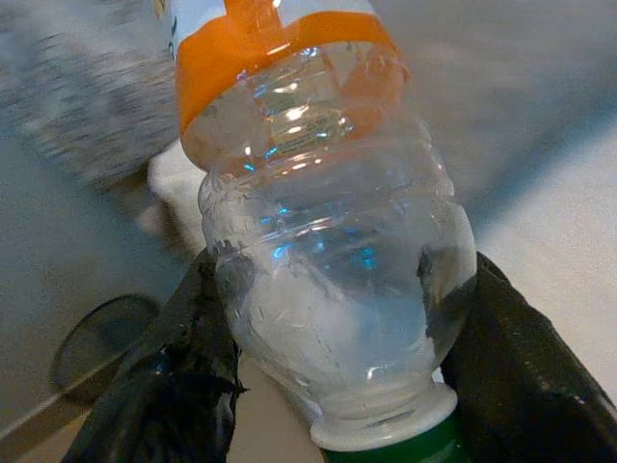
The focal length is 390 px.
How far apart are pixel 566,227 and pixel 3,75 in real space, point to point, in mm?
around 694 mm
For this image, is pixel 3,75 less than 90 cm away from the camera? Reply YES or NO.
YES
